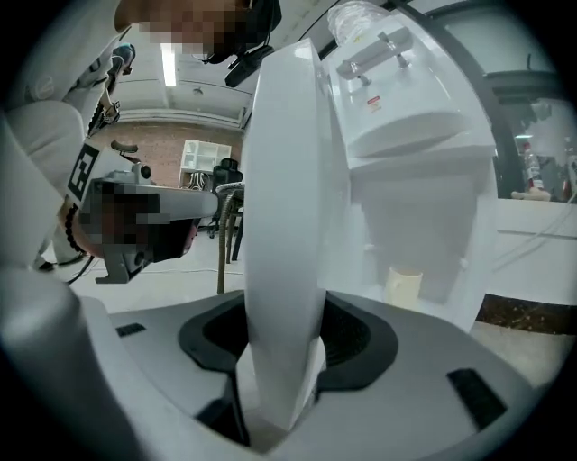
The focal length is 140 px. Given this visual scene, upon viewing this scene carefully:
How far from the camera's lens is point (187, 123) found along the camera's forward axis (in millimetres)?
2330

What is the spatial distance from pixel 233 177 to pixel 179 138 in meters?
2.138

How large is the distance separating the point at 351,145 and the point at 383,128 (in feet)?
0.257

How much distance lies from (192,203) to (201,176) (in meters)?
2.723

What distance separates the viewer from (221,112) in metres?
2.581

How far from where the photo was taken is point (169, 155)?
88.15 inches

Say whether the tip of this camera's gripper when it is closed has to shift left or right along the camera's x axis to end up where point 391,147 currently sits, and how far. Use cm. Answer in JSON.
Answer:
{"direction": "right", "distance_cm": 17.7}

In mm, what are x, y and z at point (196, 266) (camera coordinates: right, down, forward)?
(-524, 235, 681)

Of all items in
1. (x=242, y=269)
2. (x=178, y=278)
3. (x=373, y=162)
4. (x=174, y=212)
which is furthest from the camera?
(x=242, y=269)

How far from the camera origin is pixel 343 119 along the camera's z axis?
263mm

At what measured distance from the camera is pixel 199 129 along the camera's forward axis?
249.9 centimetres

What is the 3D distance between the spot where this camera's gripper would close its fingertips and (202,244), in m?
1.451

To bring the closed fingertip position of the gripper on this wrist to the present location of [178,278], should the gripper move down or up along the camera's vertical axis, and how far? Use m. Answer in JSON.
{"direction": "down", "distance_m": 0.195}

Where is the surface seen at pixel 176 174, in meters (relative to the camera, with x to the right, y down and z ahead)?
(-2.405, -1.111, 2.366)

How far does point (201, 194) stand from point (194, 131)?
3819 millimetres

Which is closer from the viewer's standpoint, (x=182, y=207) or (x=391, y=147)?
(x=182, y=207)

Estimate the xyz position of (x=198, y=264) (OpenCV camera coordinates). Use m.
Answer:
(-0.532, 0.235, 0.719)

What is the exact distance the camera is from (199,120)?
231.6cm

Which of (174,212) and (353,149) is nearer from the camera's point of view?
(174,212)

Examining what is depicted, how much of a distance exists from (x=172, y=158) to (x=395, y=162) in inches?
145.02

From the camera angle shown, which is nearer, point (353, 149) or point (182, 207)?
point (182, 207)

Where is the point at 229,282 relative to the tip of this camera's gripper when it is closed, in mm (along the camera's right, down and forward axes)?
(-246, 198, 439)

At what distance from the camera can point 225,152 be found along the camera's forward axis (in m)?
2.676

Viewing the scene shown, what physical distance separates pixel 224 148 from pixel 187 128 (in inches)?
43.57

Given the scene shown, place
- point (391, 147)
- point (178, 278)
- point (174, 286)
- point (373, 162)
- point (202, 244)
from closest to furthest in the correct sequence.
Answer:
point (391, 147)
point (373, 162)
point (174, 286)
point (178, 278)
point (202, 244)

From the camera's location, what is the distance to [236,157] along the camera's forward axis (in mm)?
3017

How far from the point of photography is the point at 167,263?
0.653 metres
